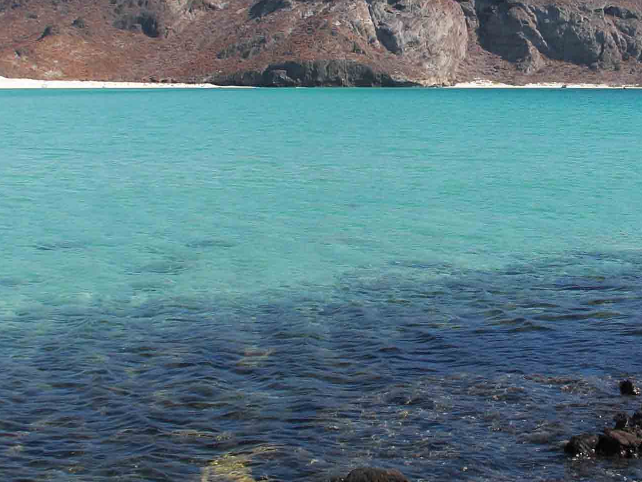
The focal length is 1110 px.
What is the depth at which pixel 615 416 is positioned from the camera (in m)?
10.3

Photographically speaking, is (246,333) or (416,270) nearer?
(246,333)

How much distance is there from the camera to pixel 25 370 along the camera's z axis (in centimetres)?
1305

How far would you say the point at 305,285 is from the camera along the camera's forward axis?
1759 cm

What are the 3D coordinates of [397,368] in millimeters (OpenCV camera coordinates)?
(866, 1417, 12508)

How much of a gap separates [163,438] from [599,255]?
11.1 meters

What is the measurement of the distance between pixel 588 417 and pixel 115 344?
6262mm

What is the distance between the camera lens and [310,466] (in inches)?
371

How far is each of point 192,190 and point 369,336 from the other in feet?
56.4

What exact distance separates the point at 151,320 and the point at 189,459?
5871 mm

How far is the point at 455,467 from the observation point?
9245 millimetres

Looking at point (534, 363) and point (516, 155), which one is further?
point (516, 155)

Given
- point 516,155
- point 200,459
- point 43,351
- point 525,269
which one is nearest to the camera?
point 200,459

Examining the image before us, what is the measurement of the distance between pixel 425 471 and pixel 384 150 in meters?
33.9

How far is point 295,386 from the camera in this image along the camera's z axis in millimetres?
11947

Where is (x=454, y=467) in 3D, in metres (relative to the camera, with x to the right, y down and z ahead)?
(1.12, 1.87, 9.26)

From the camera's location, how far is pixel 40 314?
52.6 ft

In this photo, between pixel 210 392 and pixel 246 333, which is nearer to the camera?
pixel 210 392

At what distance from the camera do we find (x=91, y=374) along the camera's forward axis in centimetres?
1274

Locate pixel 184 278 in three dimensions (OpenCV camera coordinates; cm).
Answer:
(-215, 58, 1838)

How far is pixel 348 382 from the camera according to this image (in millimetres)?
11981

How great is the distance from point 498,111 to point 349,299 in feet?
205

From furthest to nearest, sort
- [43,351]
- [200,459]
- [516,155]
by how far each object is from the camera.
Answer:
[516,155] → [43,351] → [200,459]
